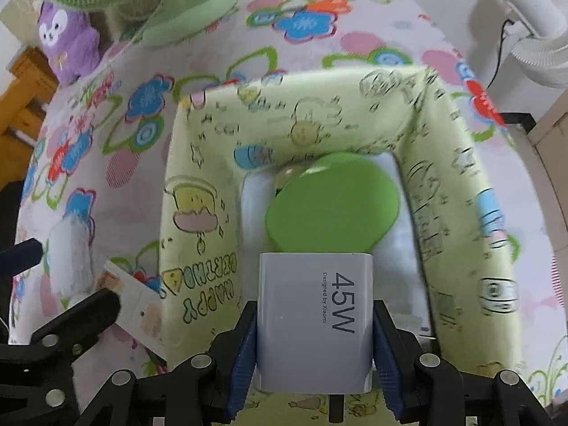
1. What's the camera's distance to the white charger block? Use a full sentence.
In this image, the depth of the white charger block is roughly 9.6 centimeters.
2. Would you mind estimating how wide the white charger block is? Use a full sentence.
In reality, the white charger block is 4.2 centimeters wide.
3. Any idea how far the pale green fabric storage box located at (210, 210) is from the white charger block located at (315, 322)? Use a full sentence.
The pale green fabric storage box and the white charger block are 9.6 centimeters apart.
4. For this image, determine the depth of the pale green fabric storage box. Use a full sentence.
From the viewpoint of this photo, the pale green fabric storage box is 15.3 centimeters away.
